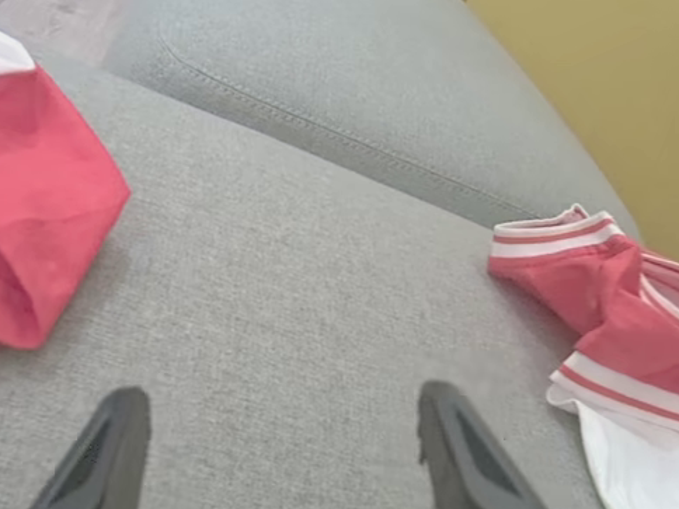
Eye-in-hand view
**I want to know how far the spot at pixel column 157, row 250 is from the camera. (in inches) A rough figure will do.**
~10 in

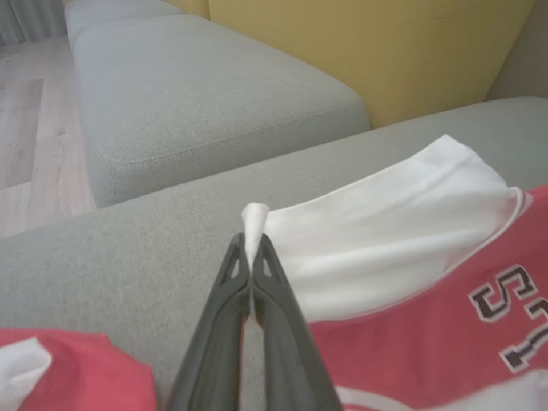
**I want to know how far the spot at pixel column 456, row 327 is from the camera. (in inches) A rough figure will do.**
~7 in

